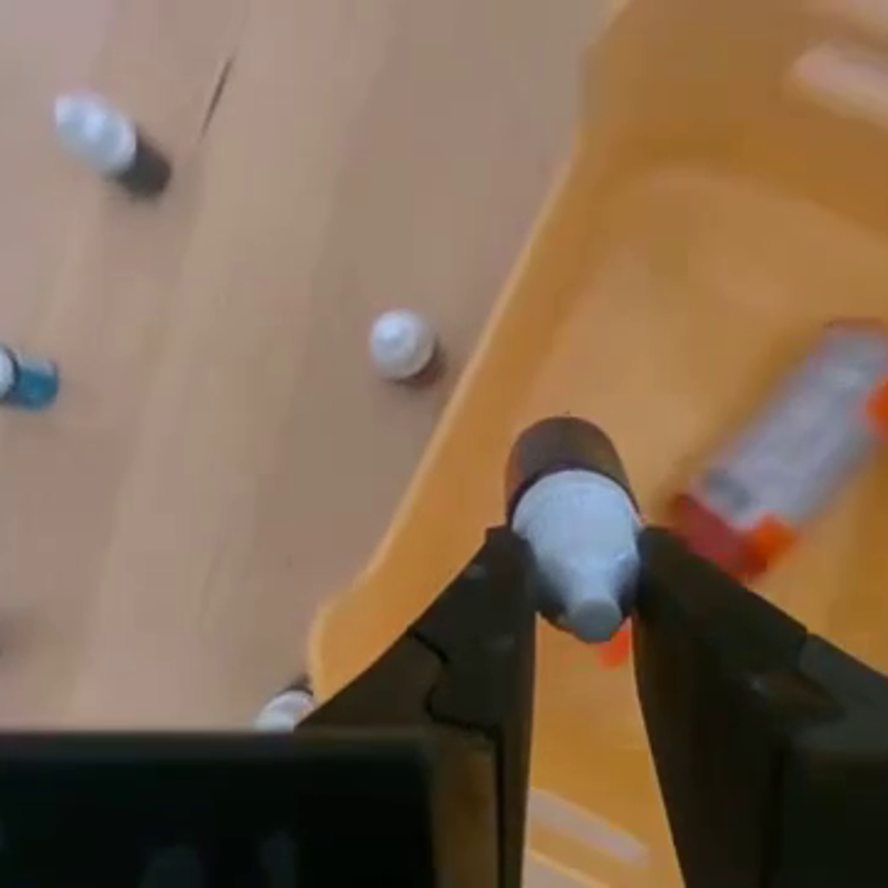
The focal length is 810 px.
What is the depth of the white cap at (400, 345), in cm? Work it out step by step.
Physical size: about 1.9 cm
Endpoints: (371, 345), (435, 345)
Size in pixels = 435 - 371 = 64 px
Distance = focal length * physical size / size in pixels = 810 * 1.9 / 64 = 24.0 cm
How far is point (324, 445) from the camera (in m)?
0.259
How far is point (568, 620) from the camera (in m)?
0.097
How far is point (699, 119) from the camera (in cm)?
22.6
